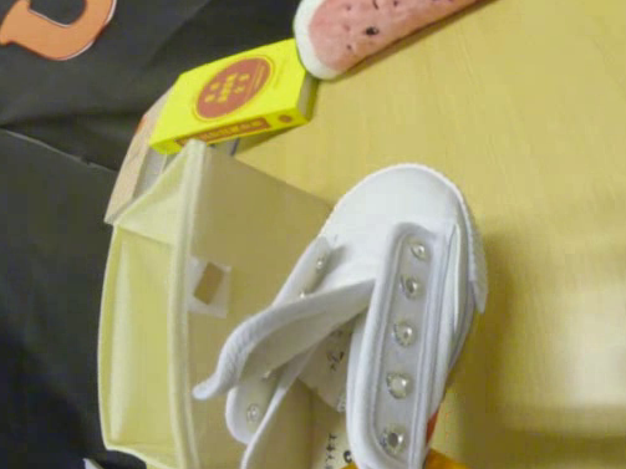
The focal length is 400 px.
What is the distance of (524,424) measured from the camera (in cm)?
21.0

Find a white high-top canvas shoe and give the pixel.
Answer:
[369,338]

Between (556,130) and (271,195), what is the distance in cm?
24.5

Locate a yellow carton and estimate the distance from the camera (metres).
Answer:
(235, 93), 0.550 metres

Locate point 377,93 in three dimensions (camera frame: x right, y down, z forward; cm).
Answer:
(6.8, -19.4, 44.9)

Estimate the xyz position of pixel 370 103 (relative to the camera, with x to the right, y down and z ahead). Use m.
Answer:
(0.060, -0.178, 0.451)

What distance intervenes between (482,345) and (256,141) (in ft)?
1.565

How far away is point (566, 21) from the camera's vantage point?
11.86 inches

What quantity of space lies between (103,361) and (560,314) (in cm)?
41.9

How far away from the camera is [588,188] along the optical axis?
24.0cm

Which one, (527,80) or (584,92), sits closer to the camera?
(584,92)

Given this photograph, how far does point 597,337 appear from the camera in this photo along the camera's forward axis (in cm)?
20.1

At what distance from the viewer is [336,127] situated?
0.475 meters

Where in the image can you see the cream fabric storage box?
(168,314)

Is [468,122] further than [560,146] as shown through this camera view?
Yes

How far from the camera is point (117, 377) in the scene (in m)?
0.354

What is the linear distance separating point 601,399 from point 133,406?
0.411 metres

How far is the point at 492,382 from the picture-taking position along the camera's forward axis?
0.787ft

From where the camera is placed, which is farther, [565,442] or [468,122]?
[468,122]

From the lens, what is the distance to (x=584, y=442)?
0.580ft
